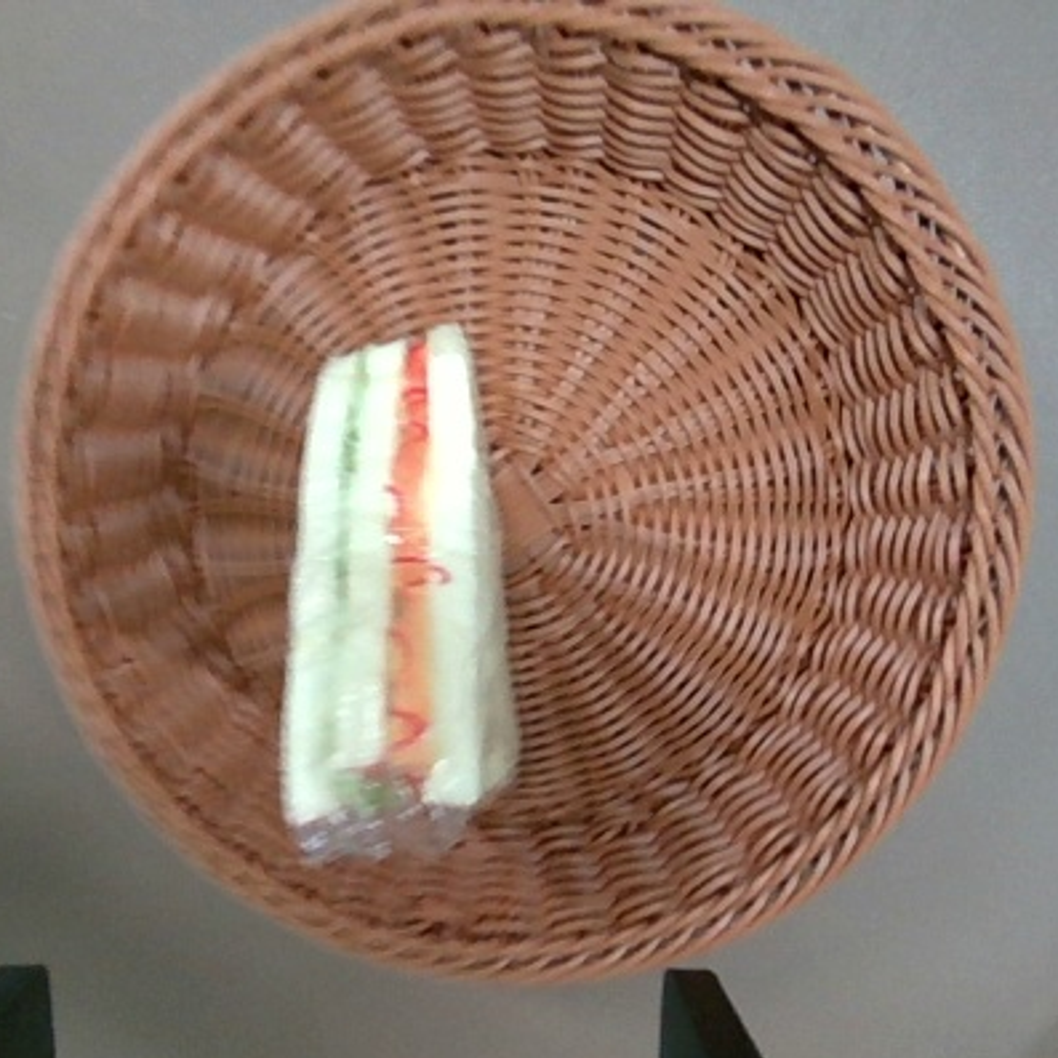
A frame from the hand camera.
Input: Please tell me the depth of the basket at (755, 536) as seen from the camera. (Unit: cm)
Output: The camera is 32.8 centimeters from the basket at (755, 536).
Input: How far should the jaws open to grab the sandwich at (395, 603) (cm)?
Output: I'd estimate 5.7 centimeters.
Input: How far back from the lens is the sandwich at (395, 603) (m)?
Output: I'd say 0.267 meters.
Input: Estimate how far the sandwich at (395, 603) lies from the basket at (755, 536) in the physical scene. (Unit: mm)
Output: It comes to 129 millimeters.
